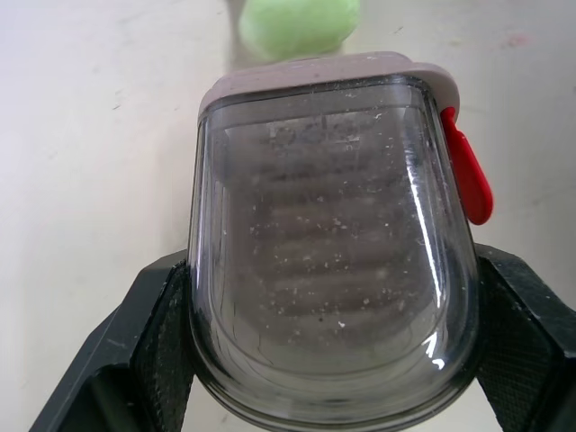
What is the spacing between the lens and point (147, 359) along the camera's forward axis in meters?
0.062

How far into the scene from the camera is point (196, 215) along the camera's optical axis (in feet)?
0.283

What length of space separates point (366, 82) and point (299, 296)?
0.054m

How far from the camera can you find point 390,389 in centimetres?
6.7

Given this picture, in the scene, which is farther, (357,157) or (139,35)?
(139,35)

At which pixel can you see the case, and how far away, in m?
[334,224], 0.078 m

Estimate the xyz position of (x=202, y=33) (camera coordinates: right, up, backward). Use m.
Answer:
(-0.043, 0.089, -0.172)

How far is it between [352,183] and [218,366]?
0.159ft

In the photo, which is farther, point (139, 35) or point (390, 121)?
point (139, 35)

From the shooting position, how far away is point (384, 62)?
89mm

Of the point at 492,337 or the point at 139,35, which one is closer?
the point at 492,337

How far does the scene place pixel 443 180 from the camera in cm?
8.0

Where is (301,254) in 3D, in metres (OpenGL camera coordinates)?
(0.002, -0.008, -0.076)

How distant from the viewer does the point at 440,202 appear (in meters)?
0.077

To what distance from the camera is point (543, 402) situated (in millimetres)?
61

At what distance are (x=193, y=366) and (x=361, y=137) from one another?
0.065 meters

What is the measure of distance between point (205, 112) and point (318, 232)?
0.151 feet

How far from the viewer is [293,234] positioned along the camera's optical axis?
0.078m
